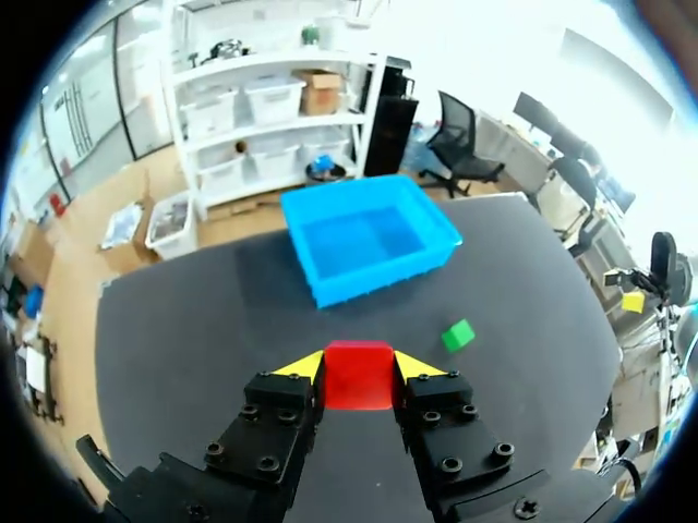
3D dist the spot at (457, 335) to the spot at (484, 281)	15.4 cm
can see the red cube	yes
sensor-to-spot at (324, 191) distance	34.1 cm
